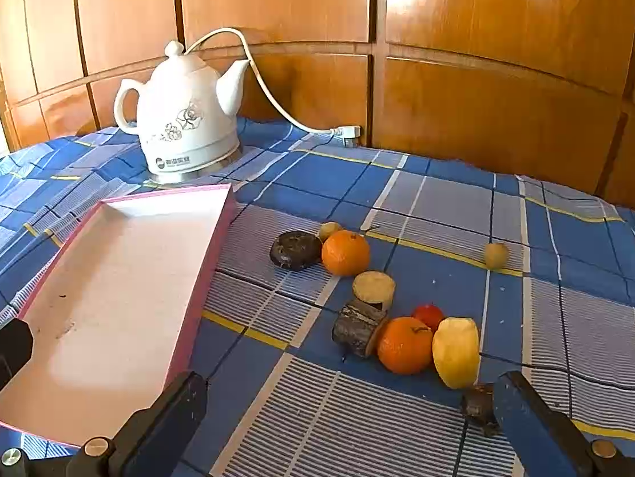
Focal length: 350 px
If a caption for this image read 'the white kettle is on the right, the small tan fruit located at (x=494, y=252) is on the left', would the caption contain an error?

yes

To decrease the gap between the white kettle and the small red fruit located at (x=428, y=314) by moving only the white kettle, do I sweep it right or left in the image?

right

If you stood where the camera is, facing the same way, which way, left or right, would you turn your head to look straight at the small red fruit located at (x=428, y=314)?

right

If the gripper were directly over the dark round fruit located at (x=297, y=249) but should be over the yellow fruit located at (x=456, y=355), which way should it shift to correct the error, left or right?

right

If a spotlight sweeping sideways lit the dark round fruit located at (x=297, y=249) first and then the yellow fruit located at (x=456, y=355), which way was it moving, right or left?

right

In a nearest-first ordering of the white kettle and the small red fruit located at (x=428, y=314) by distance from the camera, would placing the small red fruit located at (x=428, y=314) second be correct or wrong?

wrong

